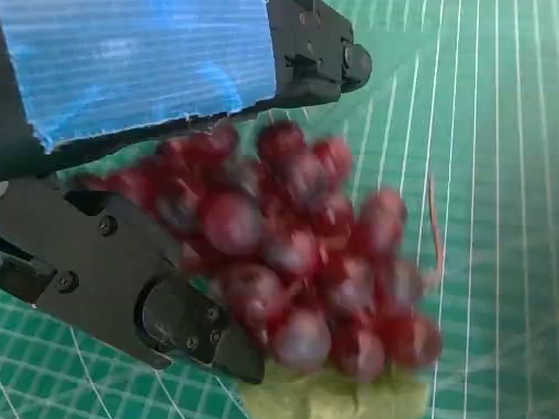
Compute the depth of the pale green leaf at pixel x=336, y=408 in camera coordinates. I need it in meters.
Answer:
0.127 meters
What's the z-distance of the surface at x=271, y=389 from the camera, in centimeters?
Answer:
13.1 centimeters
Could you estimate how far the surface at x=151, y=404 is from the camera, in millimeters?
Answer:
157 millimeters
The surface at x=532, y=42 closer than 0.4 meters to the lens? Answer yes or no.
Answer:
Yes
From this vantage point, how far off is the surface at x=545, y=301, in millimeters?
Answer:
152 millimeters
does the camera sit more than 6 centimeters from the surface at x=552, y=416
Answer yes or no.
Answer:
Yes
